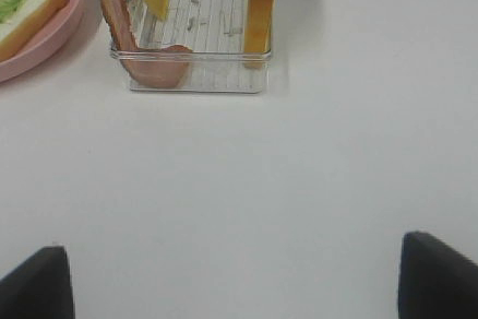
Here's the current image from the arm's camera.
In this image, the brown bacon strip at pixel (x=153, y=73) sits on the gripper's left.
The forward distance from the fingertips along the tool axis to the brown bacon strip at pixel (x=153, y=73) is 13.7in.
